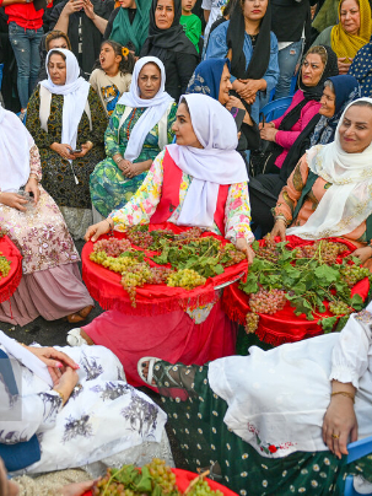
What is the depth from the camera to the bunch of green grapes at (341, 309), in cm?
252.1
